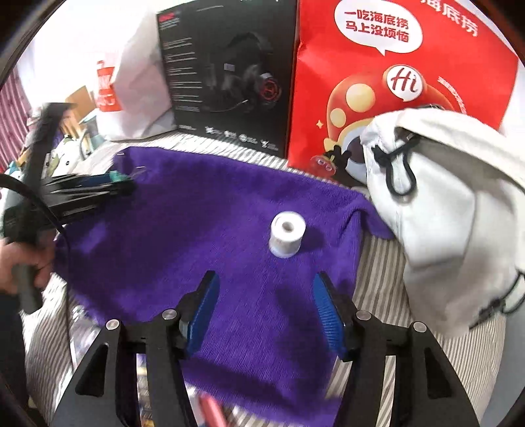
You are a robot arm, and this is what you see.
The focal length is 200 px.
In image pixels, stepping by dx = x of the teal clip at 116,177 minus x of the white spool at 287,237 moves you which way, left or right?
left
Looking at this photo, which side of the teal clip at 116,177 holds the white spool at 287,237, right or left?
right
Dragging the red paper bag at 394,82 to the right in the image: away from the centre or toward the centre?
away from the centre
